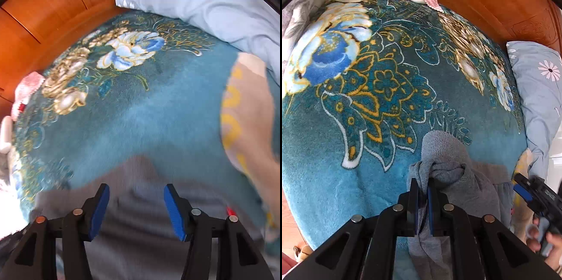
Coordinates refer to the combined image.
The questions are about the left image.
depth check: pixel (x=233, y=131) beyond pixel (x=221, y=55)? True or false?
false
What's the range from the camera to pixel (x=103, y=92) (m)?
0.269
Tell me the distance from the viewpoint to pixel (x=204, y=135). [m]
0.194
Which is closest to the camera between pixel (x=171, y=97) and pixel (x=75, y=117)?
pixel (x=171, y=97)
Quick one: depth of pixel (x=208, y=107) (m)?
0.205
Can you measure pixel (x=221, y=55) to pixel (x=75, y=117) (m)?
0.377
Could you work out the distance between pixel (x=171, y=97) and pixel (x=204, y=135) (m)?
0.089
